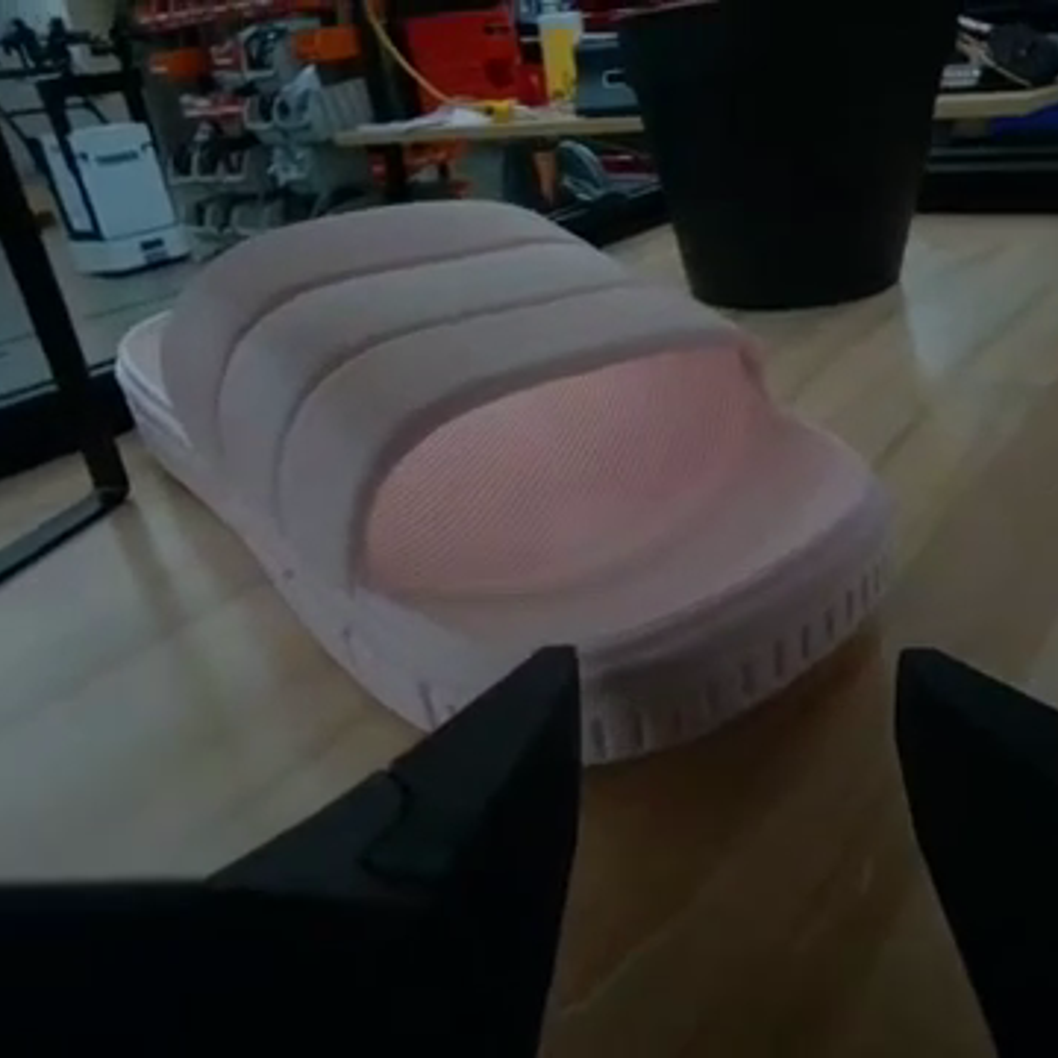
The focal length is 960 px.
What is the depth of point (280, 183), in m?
2.814
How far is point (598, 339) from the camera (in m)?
0.156
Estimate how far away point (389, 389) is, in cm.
14.5
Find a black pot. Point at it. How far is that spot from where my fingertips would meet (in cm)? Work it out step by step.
Where the fingertips would meet: at (744, 704), depth ≈ 11.0 cm
Black pot: at (794, 133), depth ≈ 31.2 cm
Ahead = object depth − fingertip depth = 31.2 − 11.0 = 20.2 cm
Right of the fingertips ≈ 3.6 cm
Down from the fingertips ≈ -15.2 cm
Total distance = √(ahead² + right² + down²) = √(20.2² + 3.6² + (-15.2)²) = 25.5 cm
